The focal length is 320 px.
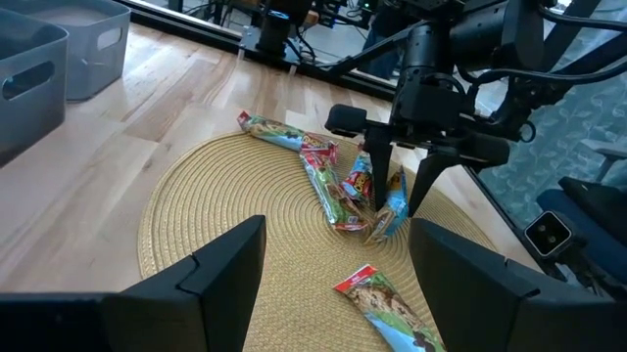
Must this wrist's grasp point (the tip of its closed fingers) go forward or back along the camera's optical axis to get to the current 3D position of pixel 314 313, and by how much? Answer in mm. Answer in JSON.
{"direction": "forward", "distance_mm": 117}

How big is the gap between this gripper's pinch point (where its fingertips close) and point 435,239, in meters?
0.032

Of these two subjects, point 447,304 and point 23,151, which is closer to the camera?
point 447,304

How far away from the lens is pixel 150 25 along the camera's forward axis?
2.038 ft

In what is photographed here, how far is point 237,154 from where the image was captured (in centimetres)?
35.5

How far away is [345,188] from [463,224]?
0.165m

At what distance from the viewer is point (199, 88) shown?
472mm

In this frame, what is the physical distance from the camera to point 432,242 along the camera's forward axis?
0.090m

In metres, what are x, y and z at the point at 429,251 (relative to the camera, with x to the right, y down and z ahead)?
(0.033, 0.021, 0.091)

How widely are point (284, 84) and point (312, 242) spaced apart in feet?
1.325

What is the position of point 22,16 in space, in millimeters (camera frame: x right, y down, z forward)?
(-259, -144, 278)

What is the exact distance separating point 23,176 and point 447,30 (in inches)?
15.44

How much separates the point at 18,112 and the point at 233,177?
177 mm

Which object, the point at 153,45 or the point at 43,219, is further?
the point at 153,45

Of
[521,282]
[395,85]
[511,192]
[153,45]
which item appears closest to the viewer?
[521,282]

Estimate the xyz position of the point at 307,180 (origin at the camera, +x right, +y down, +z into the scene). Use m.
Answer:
(-0.010, 0.002, 0.356)

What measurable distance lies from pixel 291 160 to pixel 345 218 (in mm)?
111

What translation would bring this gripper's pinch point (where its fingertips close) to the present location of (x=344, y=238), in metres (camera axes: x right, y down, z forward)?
(0.017, 0.037, 0.190)

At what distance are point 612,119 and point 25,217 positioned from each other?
2.679m

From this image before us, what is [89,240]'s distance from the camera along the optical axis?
218mm

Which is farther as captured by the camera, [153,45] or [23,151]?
[153,45]

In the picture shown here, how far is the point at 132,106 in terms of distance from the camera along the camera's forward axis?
37.5 cm

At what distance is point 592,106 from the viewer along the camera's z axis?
2060 mm

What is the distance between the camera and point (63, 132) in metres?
0.299

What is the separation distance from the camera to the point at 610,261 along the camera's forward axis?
3.838ft

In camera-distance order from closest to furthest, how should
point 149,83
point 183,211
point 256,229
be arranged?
1. point 256,229
2. point 183,211
3. point 149,83

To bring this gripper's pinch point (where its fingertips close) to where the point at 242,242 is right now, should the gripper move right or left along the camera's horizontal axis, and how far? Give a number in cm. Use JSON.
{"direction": "left", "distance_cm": 2.9}
